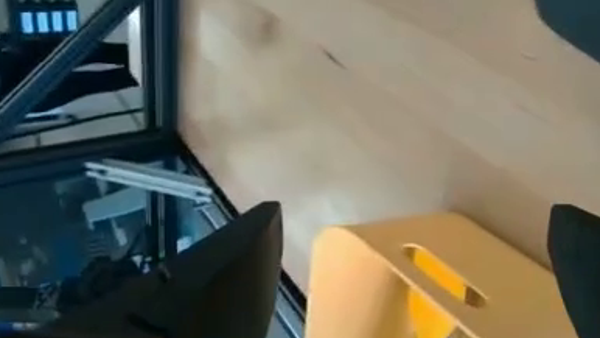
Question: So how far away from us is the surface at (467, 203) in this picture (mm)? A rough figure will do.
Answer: 275

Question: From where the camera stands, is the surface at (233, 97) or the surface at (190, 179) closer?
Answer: surface at (233, 97)

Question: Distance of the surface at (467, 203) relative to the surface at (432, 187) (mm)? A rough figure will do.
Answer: 27

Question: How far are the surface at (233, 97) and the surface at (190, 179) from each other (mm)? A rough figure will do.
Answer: 153

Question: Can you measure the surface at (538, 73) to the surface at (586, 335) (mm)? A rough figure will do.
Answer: 162

